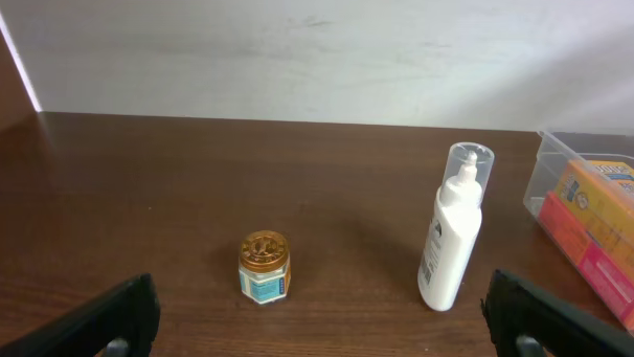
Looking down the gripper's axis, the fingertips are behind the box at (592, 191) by 20 centimetres.
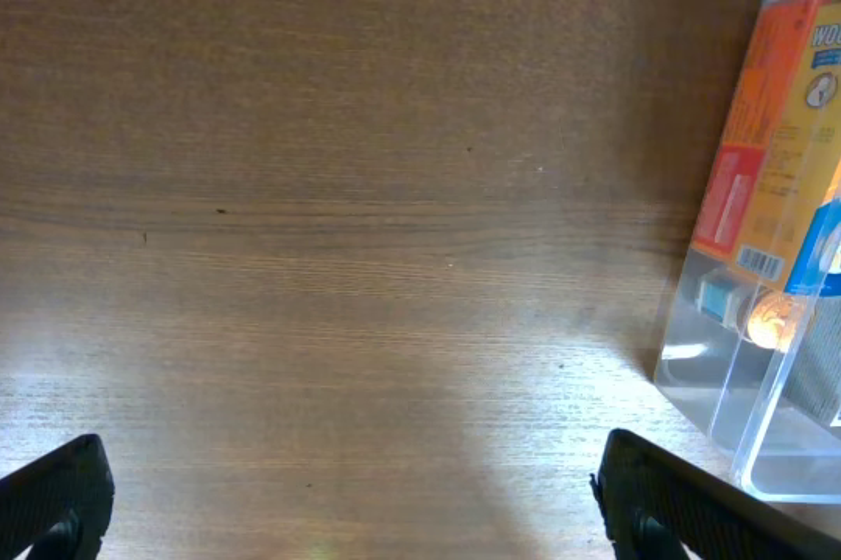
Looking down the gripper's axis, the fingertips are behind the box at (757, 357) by 17 centimetres.
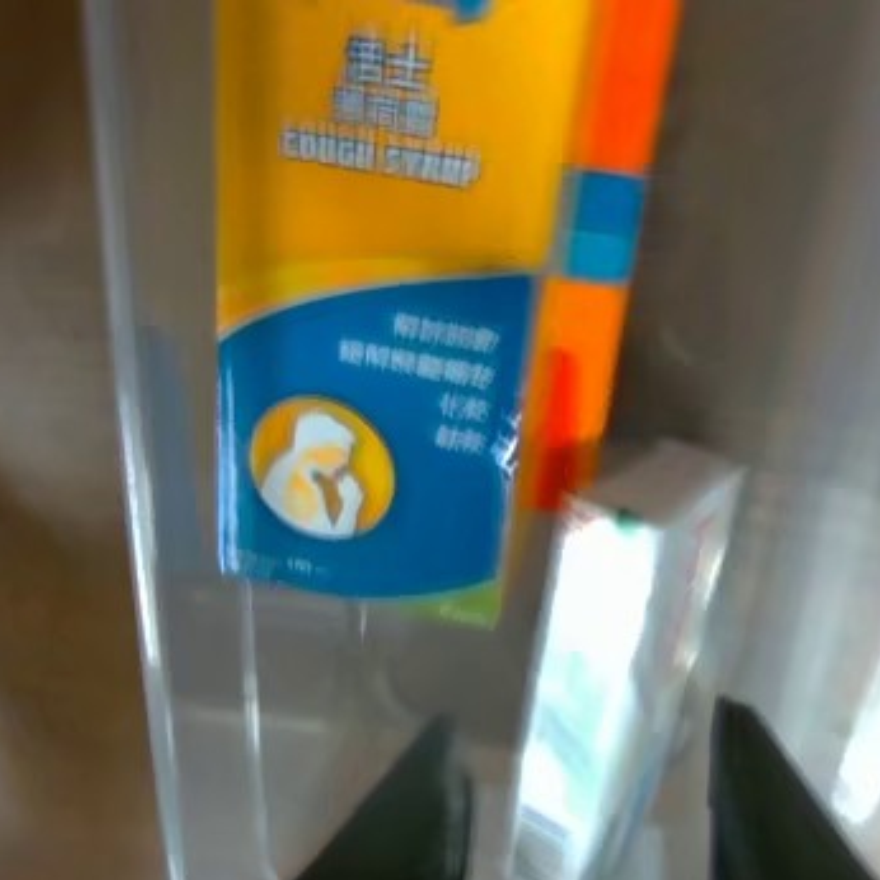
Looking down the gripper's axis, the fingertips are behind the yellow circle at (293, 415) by 7 centimetres.
